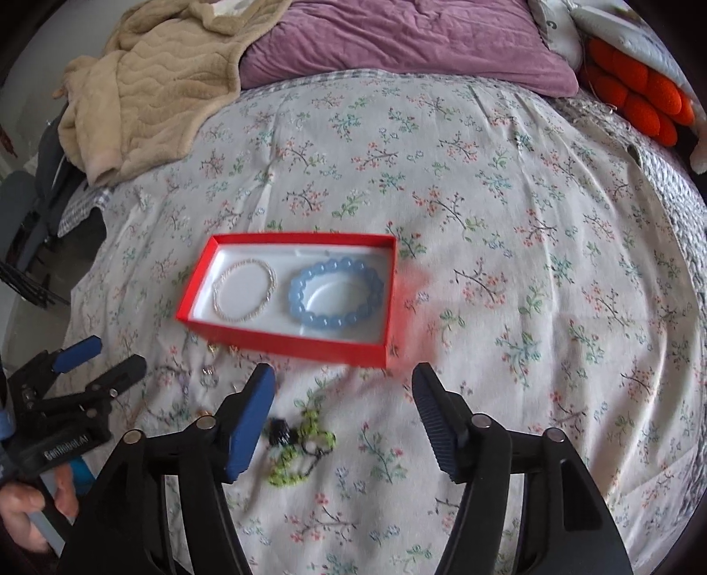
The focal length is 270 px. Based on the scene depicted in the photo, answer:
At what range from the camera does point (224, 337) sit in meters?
0.224

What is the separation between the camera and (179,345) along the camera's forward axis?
0.254m

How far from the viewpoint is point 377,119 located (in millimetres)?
325

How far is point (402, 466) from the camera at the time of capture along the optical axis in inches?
7.02

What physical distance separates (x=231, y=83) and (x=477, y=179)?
0.584m

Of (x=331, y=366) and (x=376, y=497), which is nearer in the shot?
(x=376, y=497)

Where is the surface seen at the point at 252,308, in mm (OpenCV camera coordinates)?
(-80, 8, 224)

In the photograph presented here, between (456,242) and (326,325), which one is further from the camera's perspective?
(456,242)

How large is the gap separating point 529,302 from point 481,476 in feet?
0.708

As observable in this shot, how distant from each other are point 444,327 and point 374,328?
6.7cm

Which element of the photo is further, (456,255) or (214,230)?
(214,230)

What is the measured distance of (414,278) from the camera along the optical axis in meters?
0.247

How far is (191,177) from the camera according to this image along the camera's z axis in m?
0.396

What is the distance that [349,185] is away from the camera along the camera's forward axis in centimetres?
30.8

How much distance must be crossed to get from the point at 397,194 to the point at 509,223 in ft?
0.434

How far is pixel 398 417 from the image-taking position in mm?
195

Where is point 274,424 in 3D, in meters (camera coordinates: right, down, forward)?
(-0.061, 0.107, 0.207)
